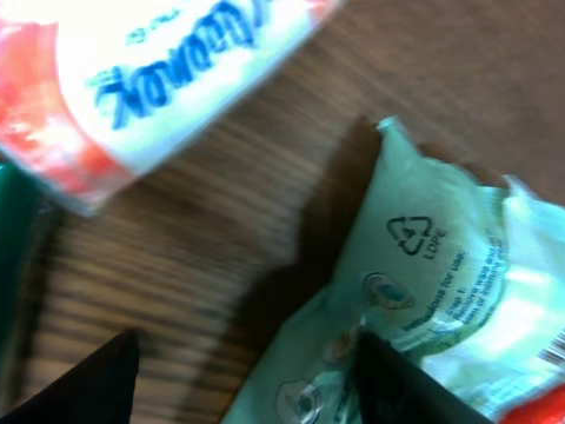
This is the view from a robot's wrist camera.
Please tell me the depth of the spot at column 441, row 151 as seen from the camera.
Close to 11 centimeters.
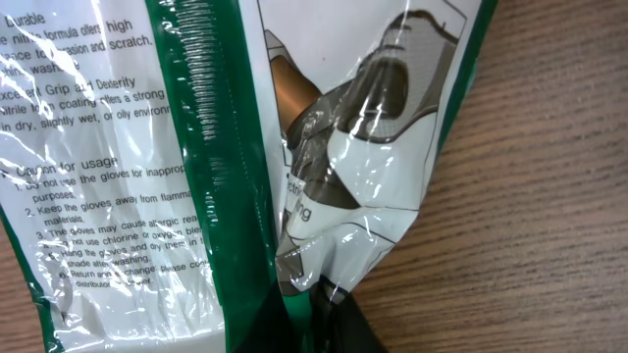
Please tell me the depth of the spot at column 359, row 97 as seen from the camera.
Close to 7 centimeters.
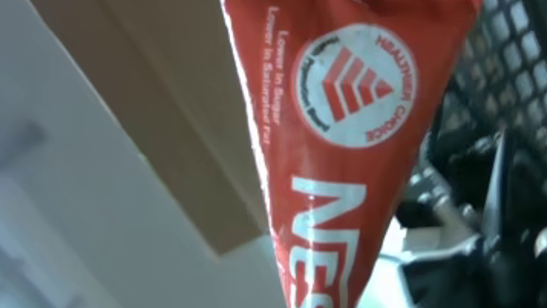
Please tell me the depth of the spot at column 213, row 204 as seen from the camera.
Close to 113 centimeters.
